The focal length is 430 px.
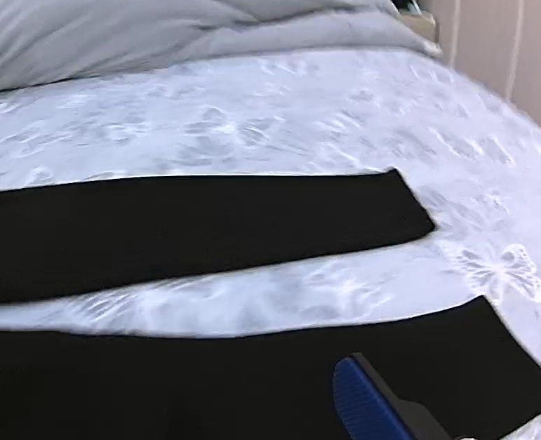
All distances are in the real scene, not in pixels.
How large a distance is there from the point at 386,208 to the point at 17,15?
29.70 inches

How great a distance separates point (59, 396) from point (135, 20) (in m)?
0.77

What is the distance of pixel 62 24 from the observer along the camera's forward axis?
2.375 feet

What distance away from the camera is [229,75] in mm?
810

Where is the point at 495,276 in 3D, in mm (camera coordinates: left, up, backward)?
(-224, -51, -378)

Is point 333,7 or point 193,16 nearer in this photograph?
point 193,16

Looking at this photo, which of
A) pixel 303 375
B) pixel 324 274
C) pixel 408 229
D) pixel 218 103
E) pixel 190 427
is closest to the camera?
pixel 190 427

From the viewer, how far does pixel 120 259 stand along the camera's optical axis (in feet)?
1.18

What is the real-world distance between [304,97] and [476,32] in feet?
4.32

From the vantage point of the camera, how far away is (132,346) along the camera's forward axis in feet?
0.93

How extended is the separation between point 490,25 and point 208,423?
5.878 ft

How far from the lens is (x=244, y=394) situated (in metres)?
0.27

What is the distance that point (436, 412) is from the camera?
0.26m

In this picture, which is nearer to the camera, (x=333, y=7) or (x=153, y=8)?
(x=153, y=8)

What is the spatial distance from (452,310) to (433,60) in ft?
3.08

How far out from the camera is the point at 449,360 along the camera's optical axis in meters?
0.29

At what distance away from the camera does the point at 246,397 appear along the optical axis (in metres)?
0.27

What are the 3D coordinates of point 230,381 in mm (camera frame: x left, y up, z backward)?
(23, -107, -274)

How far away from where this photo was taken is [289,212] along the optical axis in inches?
17.06

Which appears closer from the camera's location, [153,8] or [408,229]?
[408,229]

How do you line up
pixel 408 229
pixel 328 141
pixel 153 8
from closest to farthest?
pixel 408 229 → pixel 328 141 → pixel 153 8

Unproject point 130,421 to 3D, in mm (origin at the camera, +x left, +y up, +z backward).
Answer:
(82, -127, -240)

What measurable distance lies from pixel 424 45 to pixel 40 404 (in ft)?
3.89
